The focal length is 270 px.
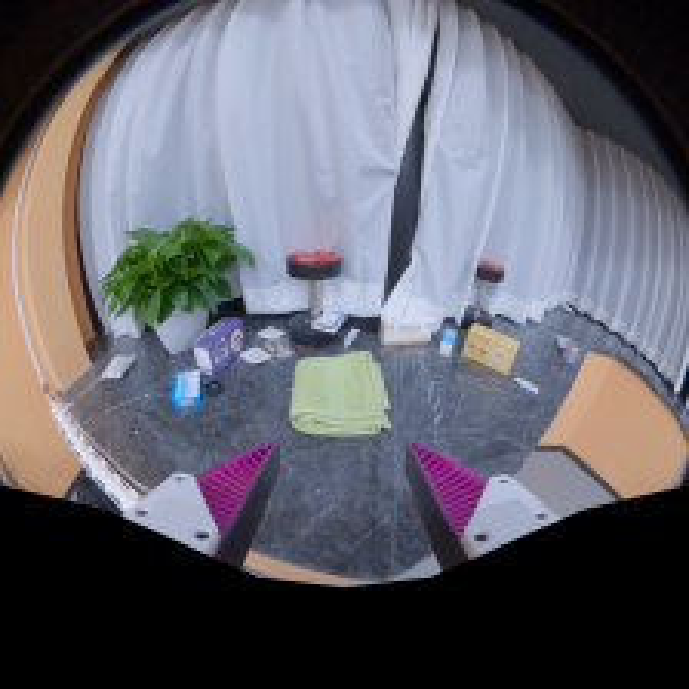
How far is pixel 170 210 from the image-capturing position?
68.7 centimetres

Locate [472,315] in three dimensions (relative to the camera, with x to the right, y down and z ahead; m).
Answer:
(0.505, -0.113, 0.984)

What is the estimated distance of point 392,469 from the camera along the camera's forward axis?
0.465 m

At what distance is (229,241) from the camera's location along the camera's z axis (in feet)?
2.250

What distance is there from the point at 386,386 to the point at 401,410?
94 millimetres

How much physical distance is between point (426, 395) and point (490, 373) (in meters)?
0.256

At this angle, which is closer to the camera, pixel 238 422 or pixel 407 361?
pixel 238 422

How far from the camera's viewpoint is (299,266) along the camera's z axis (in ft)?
2.287

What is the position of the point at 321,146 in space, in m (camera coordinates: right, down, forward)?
(-0.060, -0.507, 0.551)

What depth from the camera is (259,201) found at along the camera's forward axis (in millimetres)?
650

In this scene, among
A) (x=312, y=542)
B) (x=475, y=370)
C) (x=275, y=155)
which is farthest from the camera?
(x=475, y=370)

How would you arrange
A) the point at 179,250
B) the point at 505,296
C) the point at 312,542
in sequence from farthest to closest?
the point at 505,296, the point at 179,250, the point at 312,542

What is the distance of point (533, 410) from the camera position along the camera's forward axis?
0.592 meters

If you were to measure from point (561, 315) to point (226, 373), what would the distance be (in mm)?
1778

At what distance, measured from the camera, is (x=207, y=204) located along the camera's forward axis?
2.220 feet

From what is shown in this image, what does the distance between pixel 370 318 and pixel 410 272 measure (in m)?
0.201

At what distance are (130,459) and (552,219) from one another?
1647 mm

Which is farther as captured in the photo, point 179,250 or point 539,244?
point 539,244

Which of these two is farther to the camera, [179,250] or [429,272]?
[429,272]

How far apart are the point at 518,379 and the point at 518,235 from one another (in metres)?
0.612

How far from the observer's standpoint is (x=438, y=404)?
622mm

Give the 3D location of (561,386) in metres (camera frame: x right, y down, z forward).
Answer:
(0.738, 0.145, 0.682)

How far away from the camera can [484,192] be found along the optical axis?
66.6 centimetres
